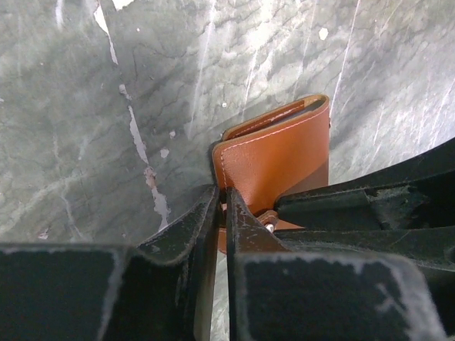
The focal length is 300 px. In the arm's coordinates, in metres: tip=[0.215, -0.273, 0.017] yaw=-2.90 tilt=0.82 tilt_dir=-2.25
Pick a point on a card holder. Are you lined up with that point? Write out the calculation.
Card holder: pixel (272, 156)
Where the gripper would land if lowered straight down: (222, 186)
Offset right in the picture ≈ 0.022 m
Offset up in the picture ≈ 0.016 m
Picture right, in the arm's axes = (cos(yaw), sin(yaw)) = (cos(-2.90), sin(-2.90)) = (-0.971, -0.239)
Picture up, in the arm's axes = (-sin(yaw), cos(yaw)) = (0.239, -0.971)
Move = offset right · picture right + offset up · picture up = 0.022 · (-0.971, -0.239) + 0.016 · (0.239, -0.971) = (-0.018, -0.021) m
New position = tip + move = (0.215, -0.273) + (-0.018, -0.021) = (0.197, -0.294) m
Distance to move = √((-0.018)² + (-0.021)²) = 0.028 m
Lined up (within 0.02 m)? 0.028 ≥ 0.02, so no
